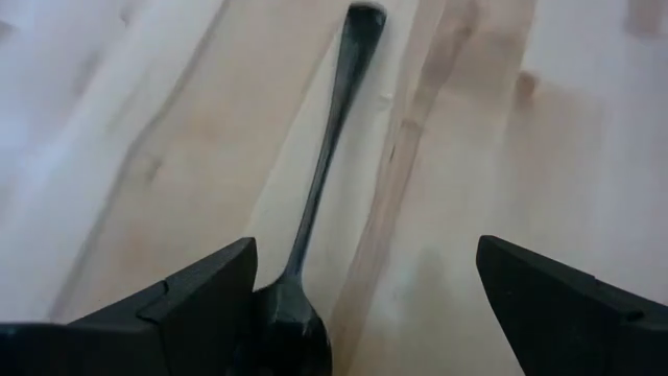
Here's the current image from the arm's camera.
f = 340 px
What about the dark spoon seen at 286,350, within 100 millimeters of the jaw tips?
yes
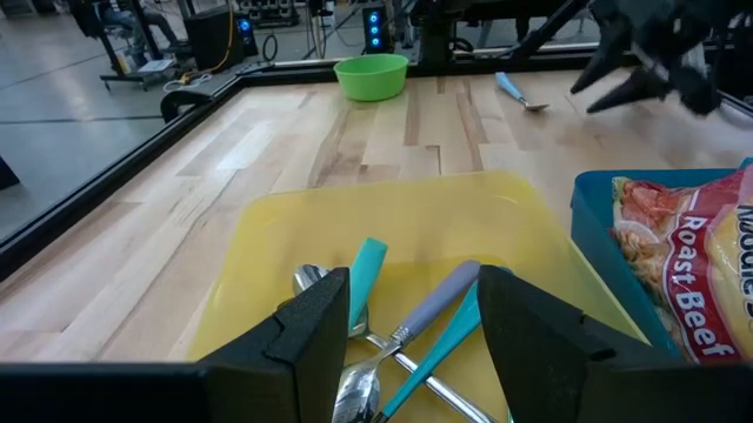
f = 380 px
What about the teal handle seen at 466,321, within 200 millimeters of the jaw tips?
yes
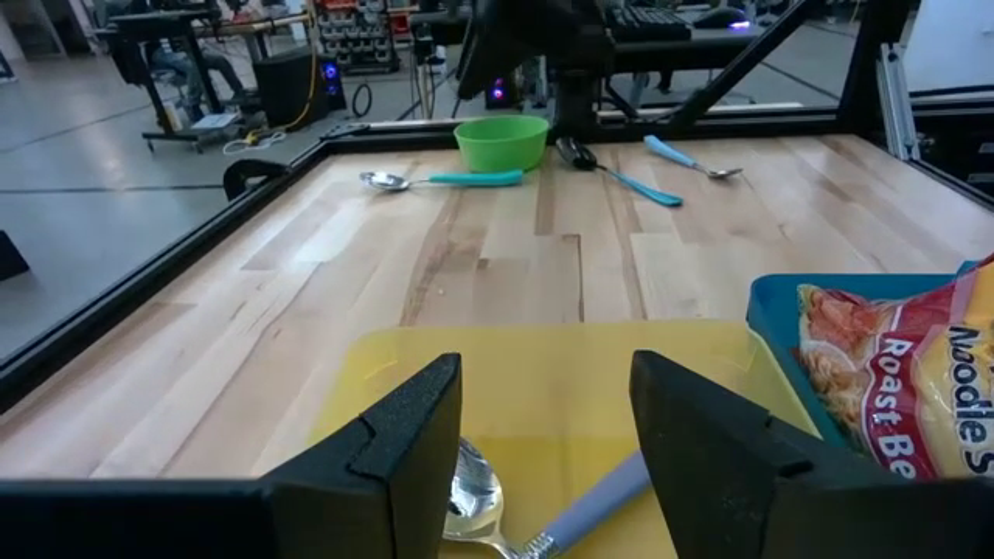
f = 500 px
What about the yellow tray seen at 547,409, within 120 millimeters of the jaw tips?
no
